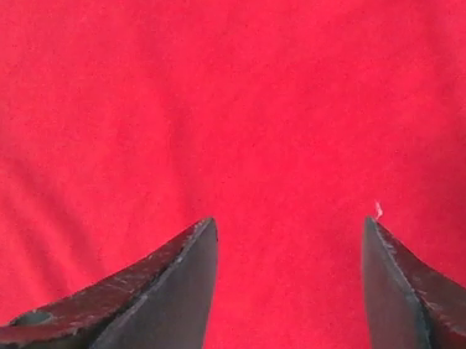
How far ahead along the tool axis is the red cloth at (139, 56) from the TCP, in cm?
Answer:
Close to 14.8 centimeters.
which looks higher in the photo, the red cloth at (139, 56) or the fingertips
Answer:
In the photo, the red cloth at (139, 56) appears higher than the fingertips.
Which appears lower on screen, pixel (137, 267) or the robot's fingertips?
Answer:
In the picture, pixel (137, 267) appears lower than the robot's fingertips.
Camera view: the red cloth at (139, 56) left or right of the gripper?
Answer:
Going by the photo, left.
